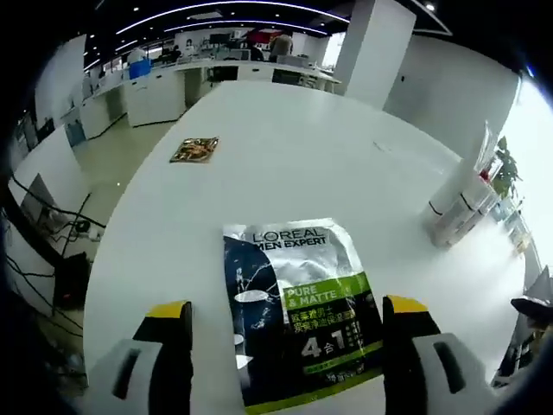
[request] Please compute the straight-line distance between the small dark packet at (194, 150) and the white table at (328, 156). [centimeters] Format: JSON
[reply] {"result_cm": 20.9}
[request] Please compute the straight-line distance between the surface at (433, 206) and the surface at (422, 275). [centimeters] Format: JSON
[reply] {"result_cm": 9.9}
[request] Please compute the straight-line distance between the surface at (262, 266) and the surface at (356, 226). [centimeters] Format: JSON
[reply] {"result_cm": 11.4}
